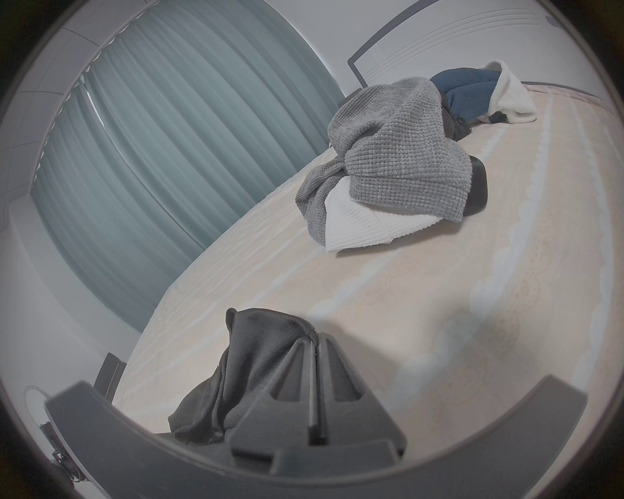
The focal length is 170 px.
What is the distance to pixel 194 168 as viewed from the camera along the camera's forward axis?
1.048 m

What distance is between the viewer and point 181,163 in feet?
3.277

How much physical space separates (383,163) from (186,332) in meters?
0.393

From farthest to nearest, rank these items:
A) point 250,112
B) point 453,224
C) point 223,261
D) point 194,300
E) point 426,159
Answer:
point 250,112, point 223,261, point 194,300, point 453,224, point 426,159

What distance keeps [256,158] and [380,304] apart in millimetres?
1369

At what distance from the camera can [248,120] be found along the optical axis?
1.019m

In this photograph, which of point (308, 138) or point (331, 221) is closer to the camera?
point (331, 221)

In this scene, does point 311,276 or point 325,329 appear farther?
point 311,276

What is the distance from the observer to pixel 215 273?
0.408 m

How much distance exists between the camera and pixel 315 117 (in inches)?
45.58

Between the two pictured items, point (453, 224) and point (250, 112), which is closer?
point (453, 224)

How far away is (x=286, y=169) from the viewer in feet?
4.155

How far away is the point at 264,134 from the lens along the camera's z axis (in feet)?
3.617

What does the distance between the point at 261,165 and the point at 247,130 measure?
295 millimetres

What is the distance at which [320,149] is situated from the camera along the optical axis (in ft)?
4.207

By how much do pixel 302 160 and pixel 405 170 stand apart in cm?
136.4

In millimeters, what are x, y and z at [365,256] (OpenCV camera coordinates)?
(49, 7, 147)

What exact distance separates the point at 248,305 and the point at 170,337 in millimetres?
308

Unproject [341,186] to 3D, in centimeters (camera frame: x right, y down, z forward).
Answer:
(3.1, -6.5, 16.8)

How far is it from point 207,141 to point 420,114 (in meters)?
1.428

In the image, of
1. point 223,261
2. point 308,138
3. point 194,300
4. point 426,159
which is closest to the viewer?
point 426,159

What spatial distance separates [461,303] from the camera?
7.3 centimetres

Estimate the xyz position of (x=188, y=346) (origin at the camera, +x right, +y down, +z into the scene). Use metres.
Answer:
(-0.203, 0.160, 0.216)
